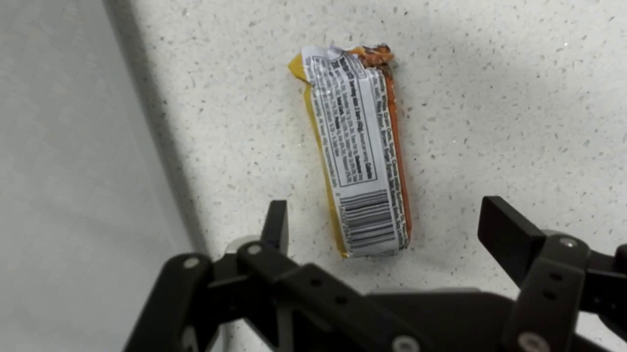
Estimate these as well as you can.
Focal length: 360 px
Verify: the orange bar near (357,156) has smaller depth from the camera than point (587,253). No.
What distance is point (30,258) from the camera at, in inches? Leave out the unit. 8.4
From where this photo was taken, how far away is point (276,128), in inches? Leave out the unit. 7.7
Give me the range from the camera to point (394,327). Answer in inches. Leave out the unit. 2.9
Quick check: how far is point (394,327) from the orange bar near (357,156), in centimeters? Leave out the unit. 10.9
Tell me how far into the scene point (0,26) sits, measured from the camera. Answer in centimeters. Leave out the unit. 17.0
